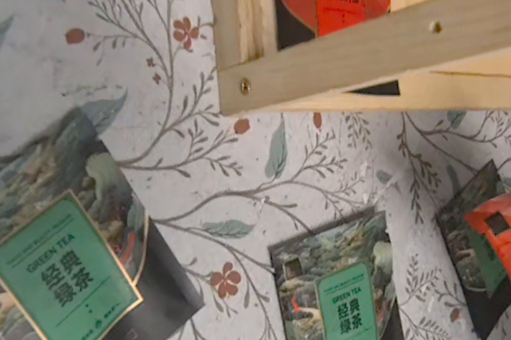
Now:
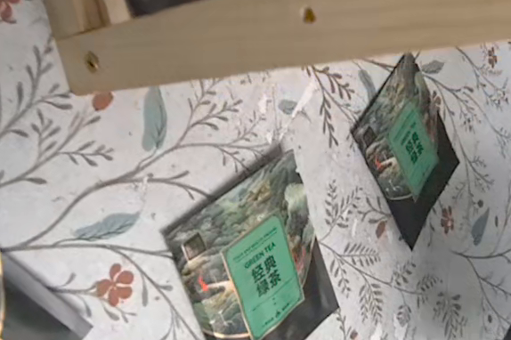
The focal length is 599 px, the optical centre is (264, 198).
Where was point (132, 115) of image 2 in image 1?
[261, 145]
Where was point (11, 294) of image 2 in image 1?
[150, 254]
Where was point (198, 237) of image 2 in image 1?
[297, 261]
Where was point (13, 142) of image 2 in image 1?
[173, 138]
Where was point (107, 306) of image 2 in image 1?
[216, 296]
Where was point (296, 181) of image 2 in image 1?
[384, 240]
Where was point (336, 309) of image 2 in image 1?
out of view
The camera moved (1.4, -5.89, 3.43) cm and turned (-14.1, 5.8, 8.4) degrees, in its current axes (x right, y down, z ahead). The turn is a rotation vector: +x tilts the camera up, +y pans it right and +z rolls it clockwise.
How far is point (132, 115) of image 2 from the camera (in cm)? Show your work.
Same point in image 1: (261, 145)
Lens distortion: small, but non-square pixels can throw off triangulation
Depth by eye ≈ 23.5 cm
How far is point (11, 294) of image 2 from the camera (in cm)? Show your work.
Same point in image 1: (150, 254)
Lens distortion: small, but non-square pixels can throw off triangulation
Depth by eye ≈ 19.9 cm
